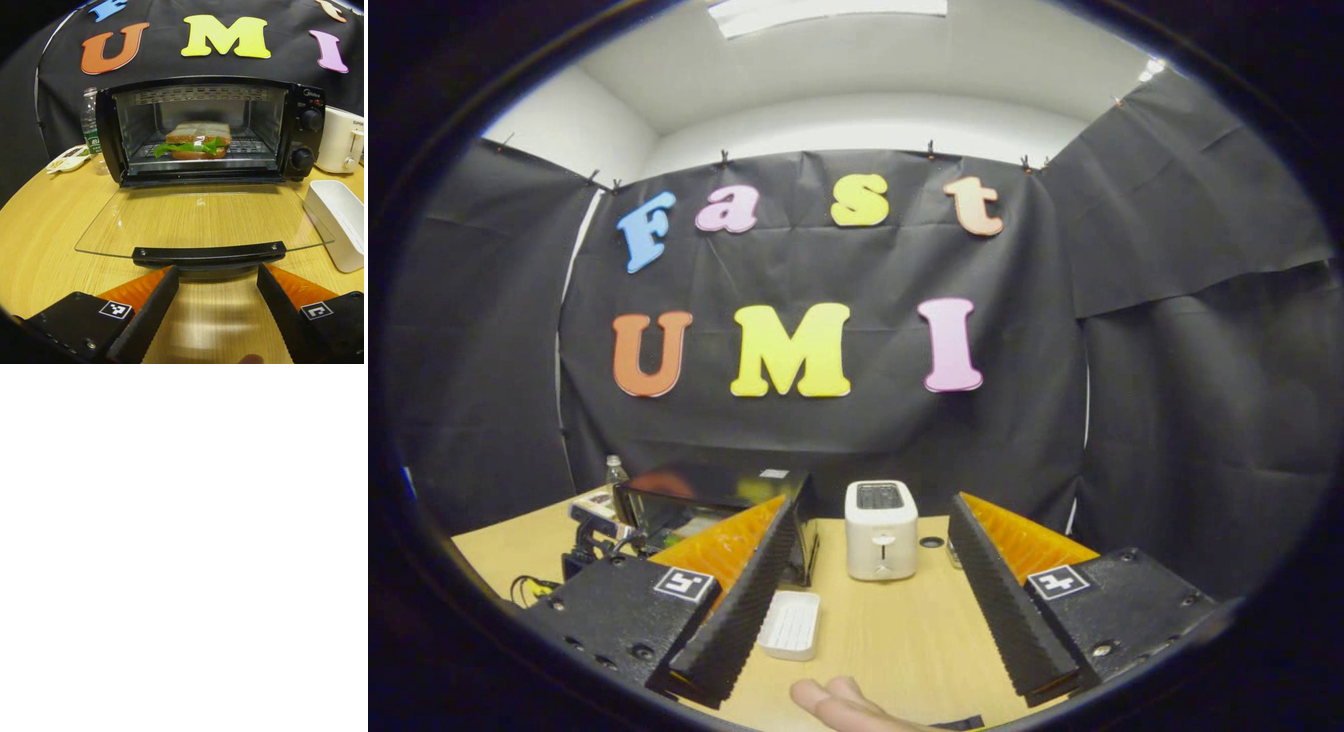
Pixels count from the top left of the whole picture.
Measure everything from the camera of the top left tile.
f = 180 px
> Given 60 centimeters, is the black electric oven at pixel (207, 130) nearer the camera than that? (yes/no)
yes
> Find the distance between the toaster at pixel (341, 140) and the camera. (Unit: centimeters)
22.1 centimeters, roughly.
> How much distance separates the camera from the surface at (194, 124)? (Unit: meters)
Somewhere near 0.310 meters.
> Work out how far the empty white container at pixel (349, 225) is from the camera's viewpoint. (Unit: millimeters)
I'd estimate 159 millimeters.
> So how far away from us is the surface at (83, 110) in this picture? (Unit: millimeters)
The depth is 294 millimeters.
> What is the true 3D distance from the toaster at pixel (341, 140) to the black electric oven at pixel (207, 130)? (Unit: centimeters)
Approximately 25.0 centimeters.
